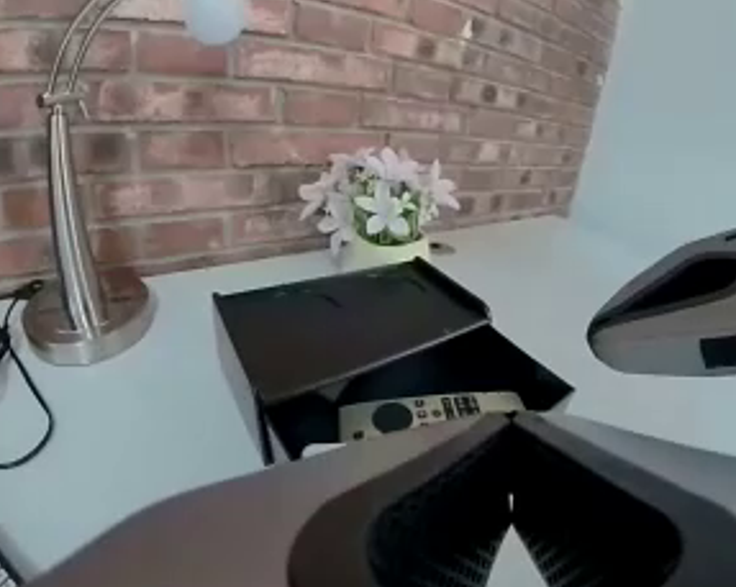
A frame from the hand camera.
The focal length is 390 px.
Question: hey which is further back, point <339, 257> or point <480, 316>
Answer: point <339, 257>

Question: What's the depth to point <624, 124>? Measure in metres.
Answer: roughly 0.808 m

Question: How far does the camera sit from point <403, 65>? Measure in metres.
Answer: roughly 0.565 m

Question: When you look at this picture and think about how far things are from the camera, which would you say is nearer, point <591, 260> or point <468, 26>?
Answer: point <468, 26>

